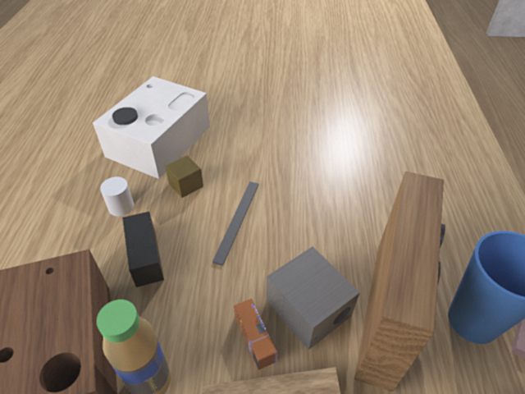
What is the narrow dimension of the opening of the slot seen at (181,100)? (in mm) 25
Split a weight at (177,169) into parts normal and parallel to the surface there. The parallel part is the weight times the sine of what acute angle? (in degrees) 0
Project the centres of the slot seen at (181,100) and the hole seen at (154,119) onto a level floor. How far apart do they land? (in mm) 58
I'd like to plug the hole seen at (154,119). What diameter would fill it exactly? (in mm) 28
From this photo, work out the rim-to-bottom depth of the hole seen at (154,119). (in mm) 6
